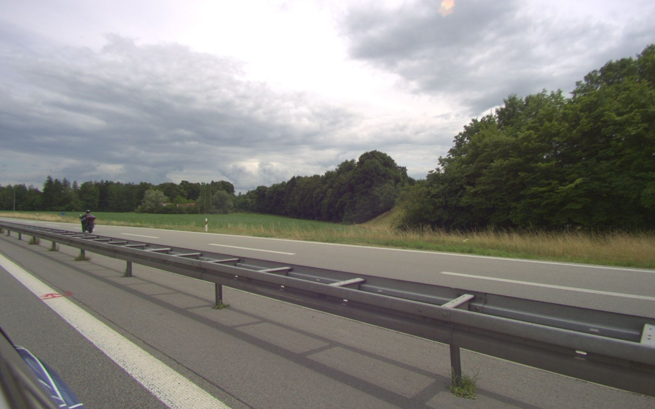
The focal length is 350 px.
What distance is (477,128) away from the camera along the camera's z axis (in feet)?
134

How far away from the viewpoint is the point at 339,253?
44.7 ft

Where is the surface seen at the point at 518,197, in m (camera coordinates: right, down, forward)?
(15.51, -0.53, 28.37)

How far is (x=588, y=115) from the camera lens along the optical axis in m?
25.0

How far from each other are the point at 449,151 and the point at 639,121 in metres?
21.4

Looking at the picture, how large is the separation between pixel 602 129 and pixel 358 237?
18822mm

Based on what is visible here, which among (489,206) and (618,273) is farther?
(489,206)

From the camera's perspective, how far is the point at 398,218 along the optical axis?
114 feet

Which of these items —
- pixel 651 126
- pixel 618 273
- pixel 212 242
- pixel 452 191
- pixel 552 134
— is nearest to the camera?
pixel 618 273

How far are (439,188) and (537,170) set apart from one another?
787 cm

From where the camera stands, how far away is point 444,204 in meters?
30.8

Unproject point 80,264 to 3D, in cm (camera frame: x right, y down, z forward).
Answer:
(-726, 173, 1010)

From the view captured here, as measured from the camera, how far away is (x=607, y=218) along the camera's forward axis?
74.7 feet

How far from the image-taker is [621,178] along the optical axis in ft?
71.8

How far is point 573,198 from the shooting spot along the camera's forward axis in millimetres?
23712

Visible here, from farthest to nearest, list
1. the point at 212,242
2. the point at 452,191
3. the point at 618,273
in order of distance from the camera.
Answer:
the point at 452,191, the point at 212,242, the point at 618,273

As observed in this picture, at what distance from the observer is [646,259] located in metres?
13.8

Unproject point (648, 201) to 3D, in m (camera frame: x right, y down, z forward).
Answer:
(18.88, -0.16, 20.68)

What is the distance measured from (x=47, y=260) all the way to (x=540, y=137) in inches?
1183

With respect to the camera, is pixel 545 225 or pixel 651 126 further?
pixel 545 225

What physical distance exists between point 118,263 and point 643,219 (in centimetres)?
2876

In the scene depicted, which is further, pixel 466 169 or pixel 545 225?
pixel 466 169

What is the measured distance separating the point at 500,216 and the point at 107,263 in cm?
2897
